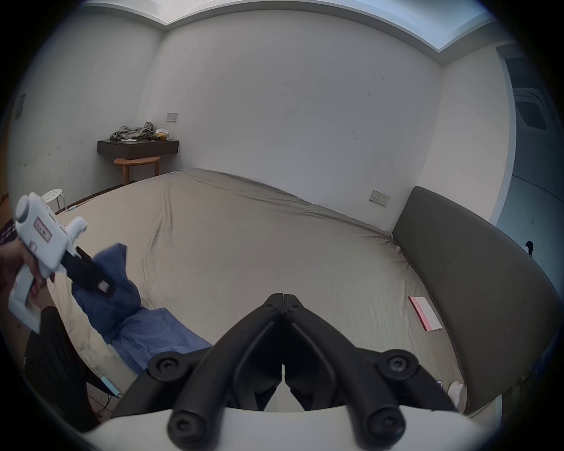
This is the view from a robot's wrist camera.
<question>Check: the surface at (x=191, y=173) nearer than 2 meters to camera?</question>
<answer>yes</answer>
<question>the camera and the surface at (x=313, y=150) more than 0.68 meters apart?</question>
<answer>yes</answer>
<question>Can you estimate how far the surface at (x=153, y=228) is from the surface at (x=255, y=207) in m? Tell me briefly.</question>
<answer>Just about 0.59 meters.</answer>
